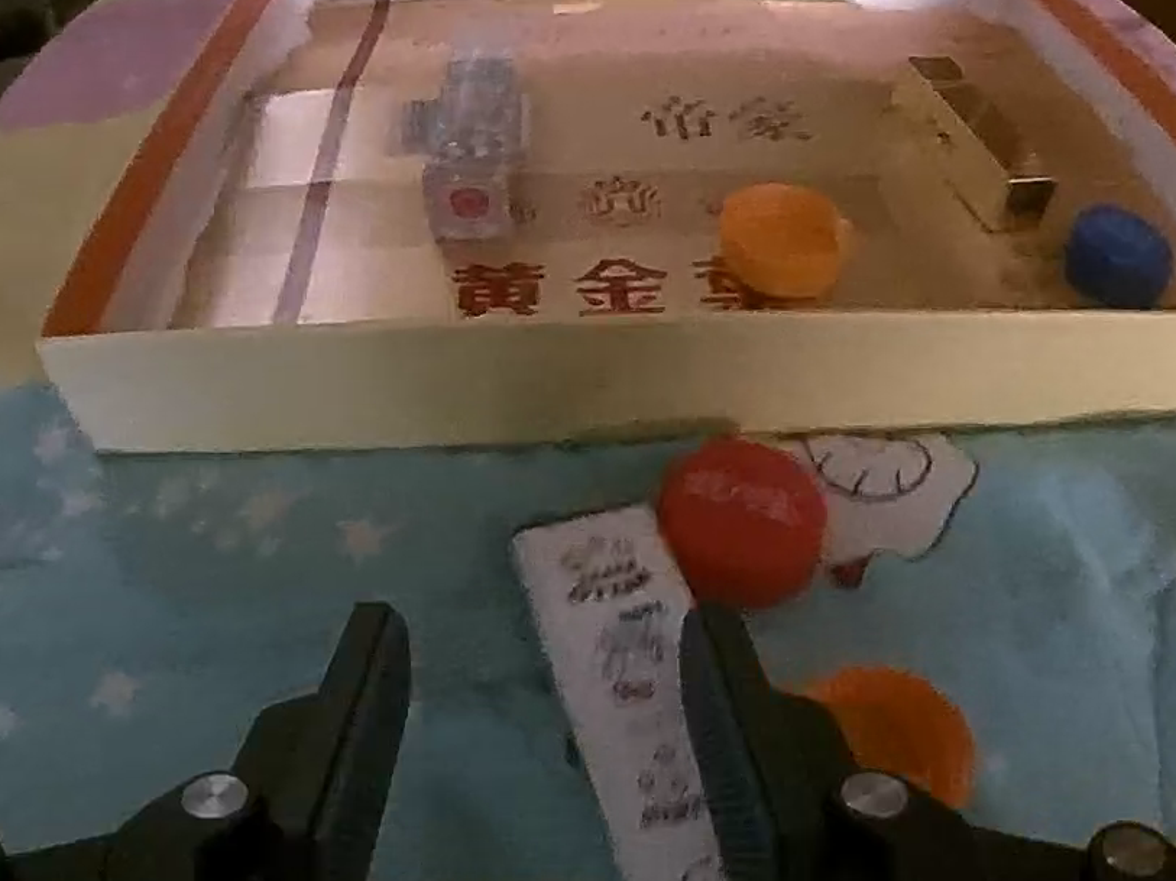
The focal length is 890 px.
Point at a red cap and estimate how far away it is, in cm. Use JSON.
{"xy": [739, 522], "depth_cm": 14.4}
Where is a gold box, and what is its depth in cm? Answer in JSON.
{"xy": [975, 154], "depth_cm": 21.2}
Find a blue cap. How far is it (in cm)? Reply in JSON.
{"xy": [1120, 250], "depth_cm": 19.1}
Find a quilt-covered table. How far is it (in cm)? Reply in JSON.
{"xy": [13, 660], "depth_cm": 13.4}
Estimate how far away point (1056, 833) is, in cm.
11.2
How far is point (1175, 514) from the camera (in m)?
0.151
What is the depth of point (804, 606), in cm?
14.4
